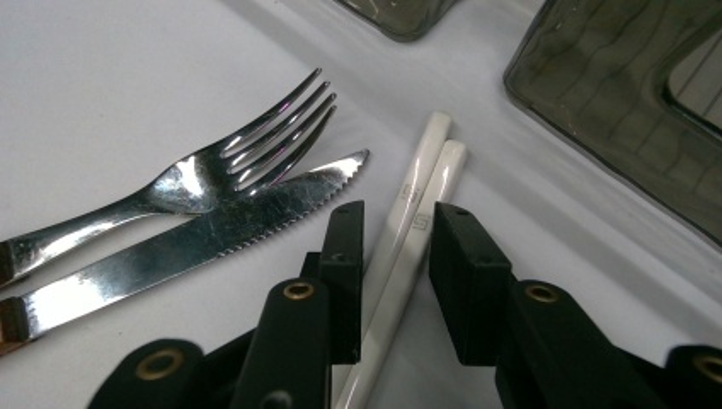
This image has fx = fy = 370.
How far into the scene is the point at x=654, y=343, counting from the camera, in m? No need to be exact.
0.10 m

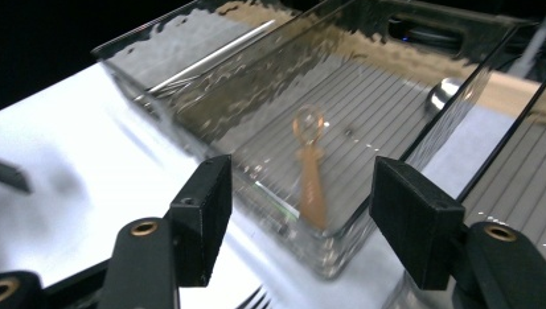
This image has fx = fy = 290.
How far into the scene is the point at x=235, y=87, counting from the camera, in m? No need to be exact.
0.26 m

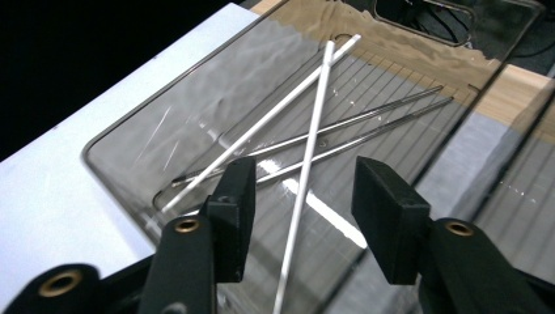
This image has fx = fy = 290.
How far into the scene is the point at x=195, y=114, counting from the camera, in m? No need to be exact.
0.22 m

